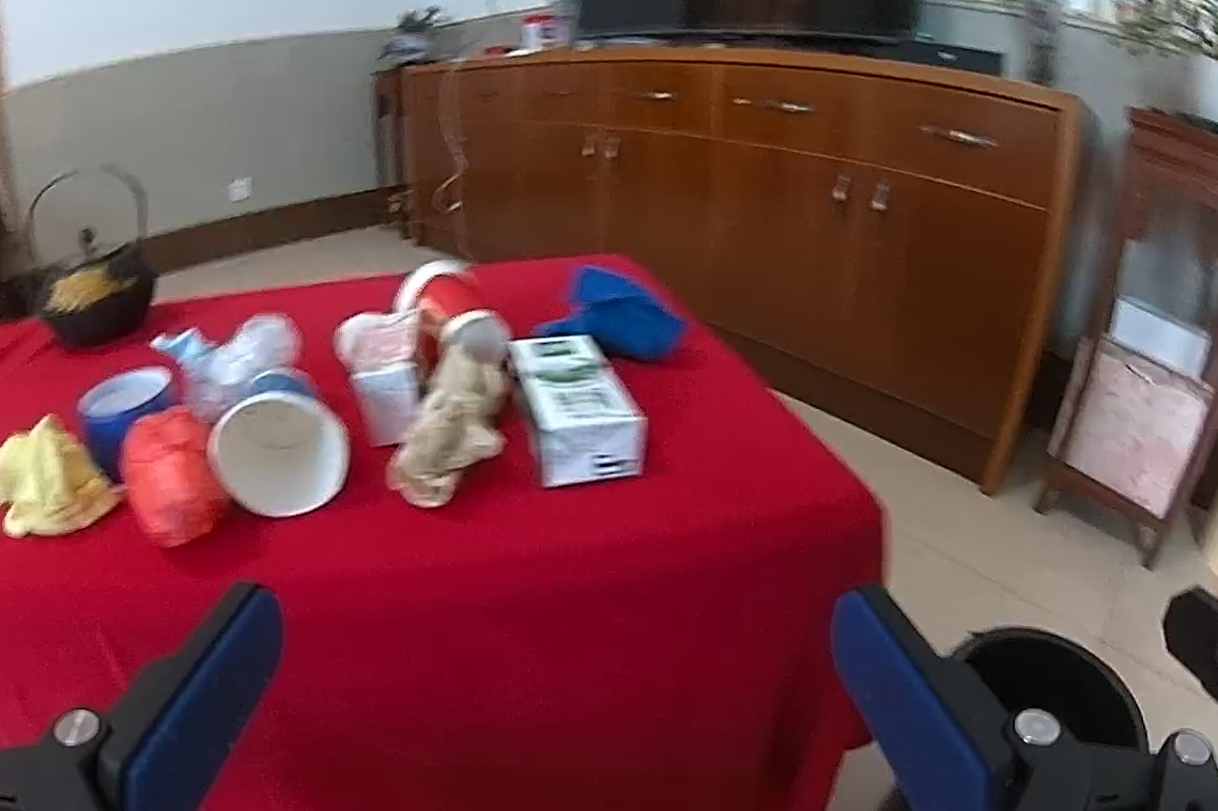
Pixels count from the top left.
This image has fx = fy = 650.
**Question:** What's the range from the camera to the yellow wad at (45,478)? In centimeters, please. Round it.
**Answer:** 29 cm.

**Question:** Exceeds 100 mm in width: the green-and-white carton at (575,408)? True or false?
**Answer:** False.

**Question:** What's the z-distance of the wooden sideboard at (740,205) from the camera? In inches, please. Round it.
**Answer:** 54 in.

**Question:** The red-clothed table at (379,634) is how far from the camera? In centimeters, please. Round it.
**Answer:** 30 cm.

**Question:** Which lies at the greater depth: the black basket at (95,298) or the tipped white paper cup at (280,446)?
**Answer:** The black basket.

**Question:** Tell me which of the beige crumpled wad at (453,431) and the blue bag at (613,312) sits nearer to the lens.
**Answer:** The beige crumpled wad.

